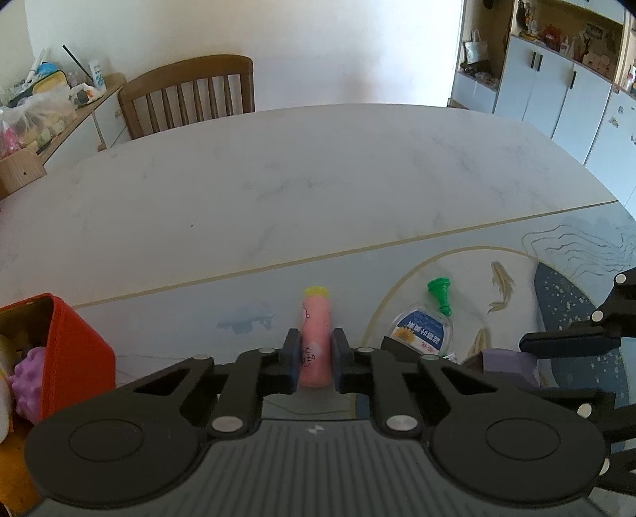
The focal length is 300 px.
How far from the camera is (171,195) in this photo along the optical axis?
0.271 metres

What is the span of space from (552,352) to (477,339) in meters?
0.059

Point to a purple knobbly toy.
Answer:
(26,382)

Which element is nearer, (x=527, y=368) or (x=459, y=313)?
(x=527, y=368)

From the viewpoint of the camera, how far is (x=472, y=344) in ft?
0.551

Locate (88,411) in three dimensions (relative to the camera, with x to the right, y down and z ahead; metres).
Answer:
(-0.054, 0.035, 0.049)

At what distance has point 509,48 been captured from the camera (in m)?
1.489

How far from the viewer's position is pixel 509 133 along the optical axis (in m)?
0.397

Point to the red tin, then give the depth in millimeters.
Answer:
(74, 354), 115 millimeters

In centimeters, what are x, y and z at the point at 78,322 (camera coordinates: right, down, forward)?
(-13.7, 3.3, 12.9)

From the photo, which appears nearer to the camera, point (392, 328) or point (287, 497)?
point (287, 497)

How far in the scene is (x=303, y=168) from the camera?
0.294m

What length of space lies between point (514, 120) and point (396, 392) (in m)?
0.629

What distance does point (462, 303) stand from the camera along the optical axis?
0.619 ft

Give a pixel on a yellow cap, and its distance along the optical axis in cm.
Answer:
(317,292), 17.5 cm

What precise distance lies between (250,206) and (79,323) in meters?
0.172

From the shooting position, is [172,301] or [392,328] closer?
[392,328]

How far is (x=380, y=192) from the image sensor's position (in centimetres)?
26.8

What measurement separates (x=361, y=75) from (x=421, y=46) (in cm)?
29.6

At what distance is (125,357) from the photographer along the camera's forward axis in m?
0.162

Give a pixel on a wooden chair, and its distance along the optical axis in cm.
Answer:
(192, 69), 73.2 cm
